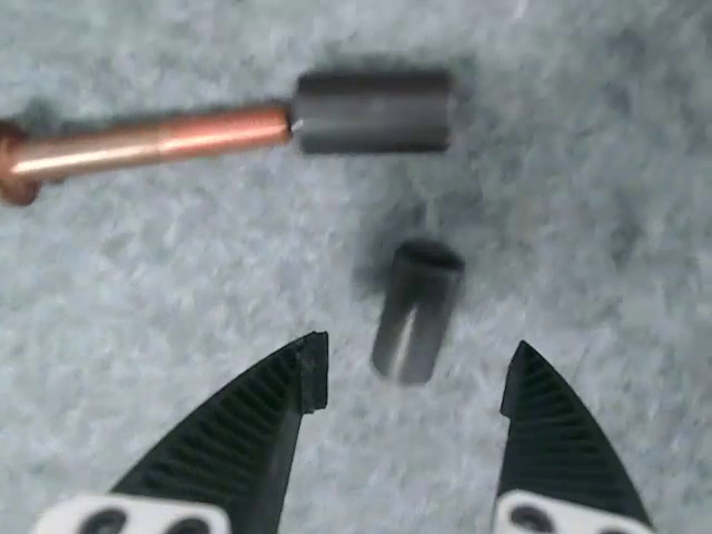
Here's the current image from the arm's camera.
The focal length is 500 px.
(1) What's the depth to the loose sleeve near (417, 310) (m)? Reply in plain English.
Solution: The loose sleeve near (417, 310) sits 0.127 m from the camera.
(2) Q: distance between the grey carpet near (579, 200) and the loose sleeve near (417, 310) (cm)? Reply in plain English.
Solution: The loose sleeve near (417, 310) lies at a distance from the grey carpet near (579, 200) of about 5.1 cm.
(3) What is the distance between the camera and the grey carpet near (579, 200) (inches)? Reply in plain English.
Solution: The grey carpet near (579, 200) sits 5.2 in from the camera.
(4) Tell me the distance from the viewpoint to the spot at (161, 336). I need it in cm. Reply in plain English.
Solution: The depth of the spot at (161, 336) is 14.8 cm.
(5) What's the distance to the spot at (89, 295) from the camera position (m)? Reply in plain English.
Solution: The z-distance from the camera to the spot at (89, 295) is 0.143 m.
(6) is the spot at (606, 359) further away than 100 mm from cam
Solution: Yes.
